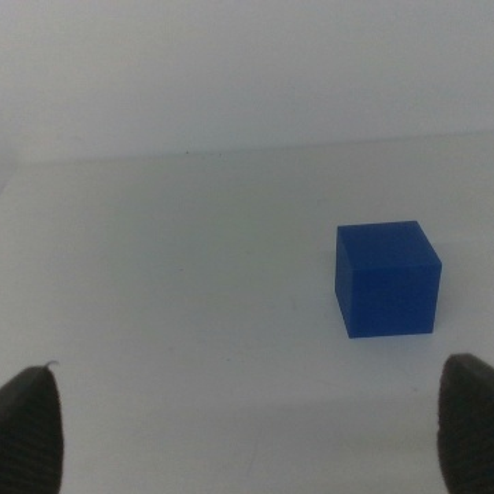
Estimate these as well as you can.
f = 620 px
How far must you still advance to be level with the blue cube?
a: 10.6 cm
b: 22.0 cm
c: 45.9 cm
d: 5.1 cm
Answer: b
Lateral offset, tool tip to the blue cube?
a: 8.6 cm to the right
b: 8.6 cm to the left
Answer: a
